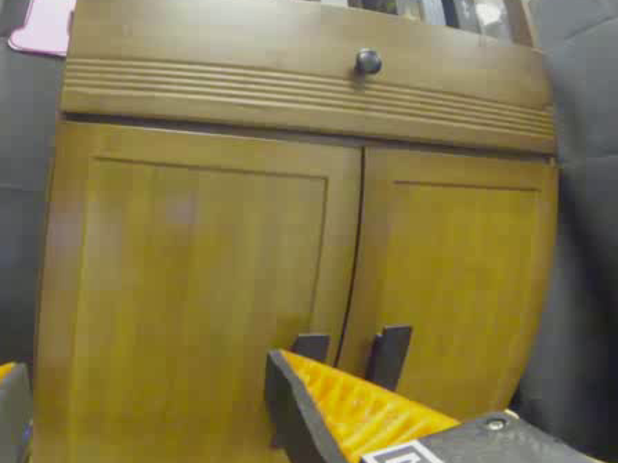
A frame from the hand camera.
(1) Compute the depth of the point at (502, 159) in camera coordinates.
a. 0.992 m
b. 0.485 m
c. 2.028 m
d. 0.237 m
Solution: b
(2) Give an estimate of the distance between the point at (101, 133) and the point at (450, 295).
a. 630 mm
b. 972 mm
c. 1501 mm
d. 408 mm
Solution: d
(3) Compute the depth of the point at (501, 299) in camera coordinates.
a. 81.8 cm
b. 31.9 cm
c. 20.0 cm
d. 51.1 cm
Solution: d
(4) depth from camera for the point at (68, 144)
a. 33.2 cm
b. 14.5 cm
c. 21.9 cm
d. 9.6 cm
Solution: a
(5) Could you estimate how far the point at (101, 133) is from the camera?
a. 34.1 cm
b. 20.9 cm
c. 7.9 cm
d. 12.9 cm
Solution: a
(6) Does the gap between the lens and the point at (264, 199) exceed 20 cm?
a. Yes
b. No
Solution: a
